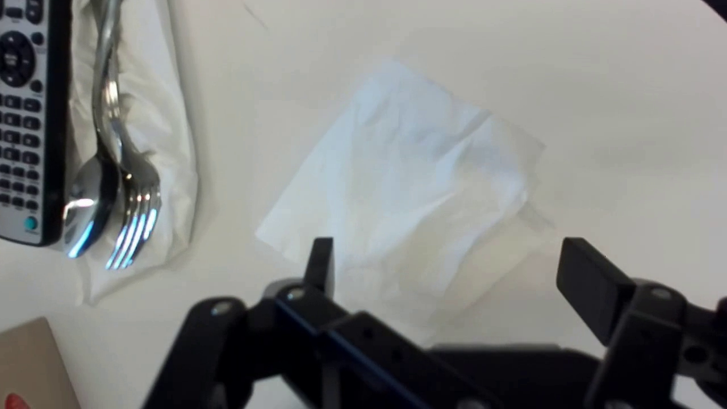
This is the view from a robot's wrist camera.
The distance of the remote at (26, 125) from the white paper towel at (408, 170) is about 0.209 m.
The 3D distance between the spot at (128, 100) and the spot at (301, 35) comes to 0.103 m.
As for the spot at (410, 79) and the remote at (26, 125), the farther away is the remote at (26, 125).
Taking depth into account, the spot at (480, 178) and the spot at (51, 375) are 0.282 m apart.
